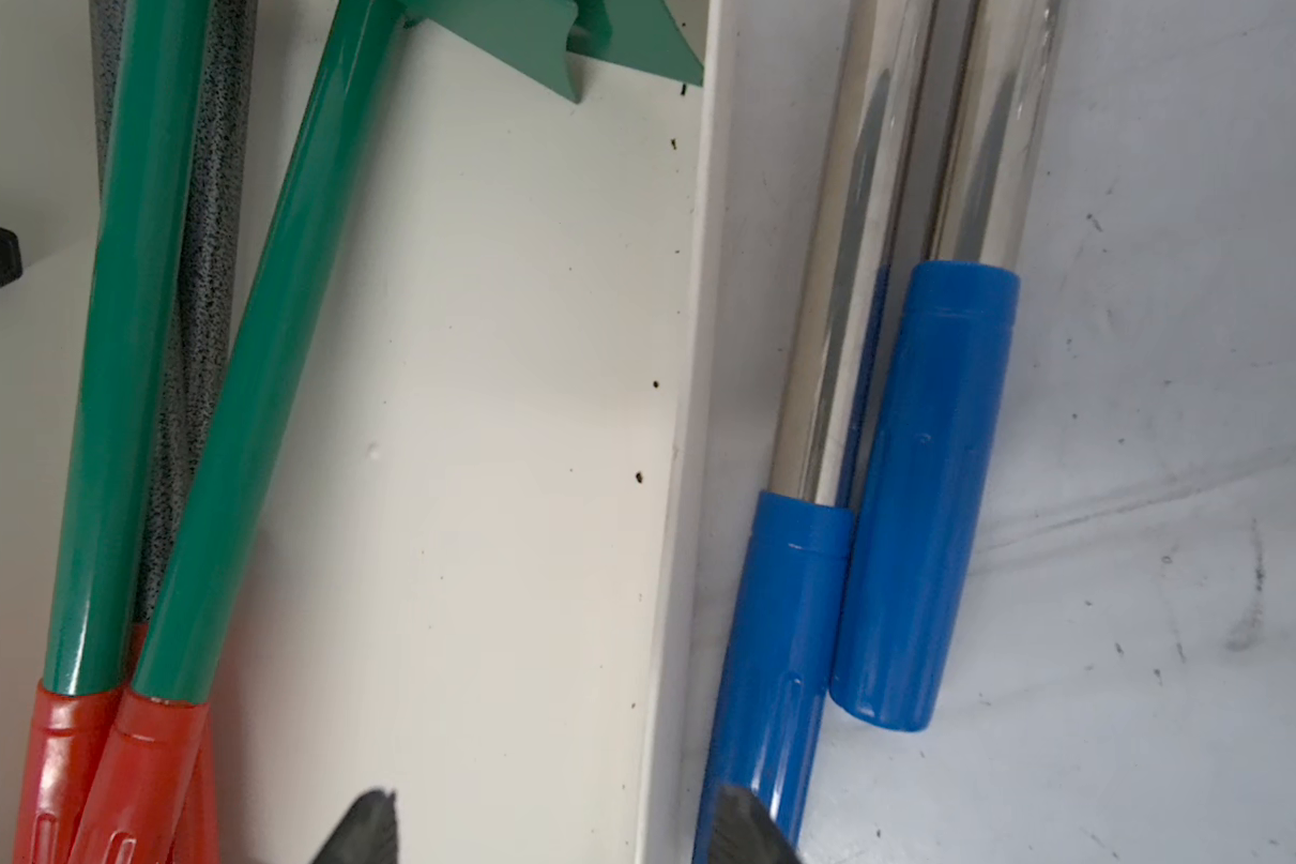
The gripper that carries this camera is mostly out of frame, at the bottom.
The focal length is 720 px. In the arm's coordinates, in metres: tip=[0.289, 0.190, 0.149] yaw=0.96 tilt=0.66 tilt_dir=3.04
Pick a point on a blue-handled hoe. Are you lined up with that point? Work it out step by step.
Blue-handled hoe: at (932, 488)
Where the gripper would land if it went straight down: (717, 645)
Offset right in the picture: about 0.058 m
Offset up in the picture: about 0.043 m
Picture right, in the arm's axes = (cos(yaw), sin(yaw)) = (cos(0.96), sin(0.96)) = (0.574, 0.819)
Picture up, in the arm's axes = (-sin(yaw), cos(yaw)) = (-0.819, 0.574)
Move = offset right * picture right + offset up * picture up = 0.058 * (0.574, 0.819) + 0.043 * (-0.819, 0.574) = (-0.002, 0.072) m
Goal = tip + move = (0.289, 0.190) + (-0.002, 0.072) = (0.287, 0.262) m
Distance to move = sqrt((-0.002)^2 + 0.072^2) = 0.072 m
Lined up (within 0.02 m)? 0.072 >= 0.02, so no
